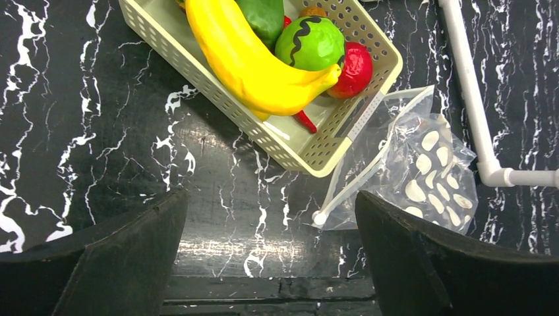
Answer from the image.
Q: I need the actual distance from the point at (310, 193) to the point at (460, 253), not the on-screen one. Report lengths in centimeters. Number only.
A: 34
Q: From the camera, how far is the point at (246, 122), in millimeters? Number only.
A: 333
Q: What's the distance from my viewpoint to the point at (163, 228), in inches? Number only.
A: 5
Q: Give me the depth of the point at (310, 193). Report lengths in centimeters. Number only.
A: 40
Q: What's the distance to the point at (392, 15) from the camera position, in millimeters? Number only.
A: 483
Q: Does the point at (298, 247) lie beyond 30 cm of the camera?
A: Yep
